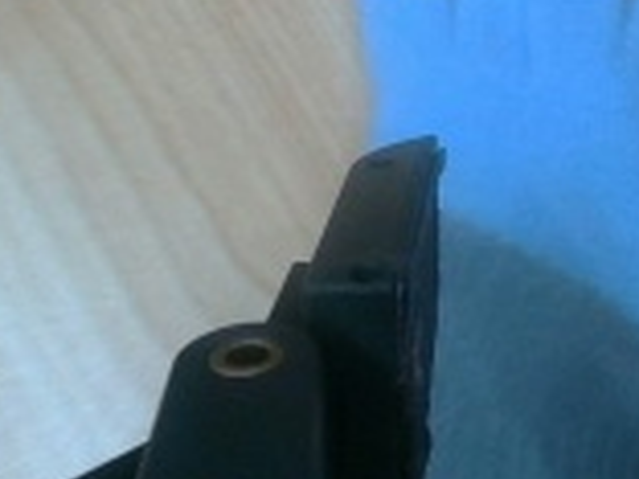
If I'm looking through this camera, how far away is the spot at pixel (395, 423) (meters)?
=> 0.076
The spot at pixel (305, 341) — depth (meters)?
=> 0.073
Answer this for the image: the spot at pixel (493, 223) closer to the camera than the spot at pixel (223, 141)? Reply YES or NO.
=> YES
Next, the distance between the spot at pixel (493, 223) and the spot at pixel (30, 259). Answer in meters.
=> 0.086
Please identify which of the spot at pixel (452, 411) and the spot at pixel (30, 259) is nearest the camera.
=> spot at pixel (452, 411)
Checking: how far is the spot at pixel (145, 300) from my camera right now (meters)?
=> 0.168
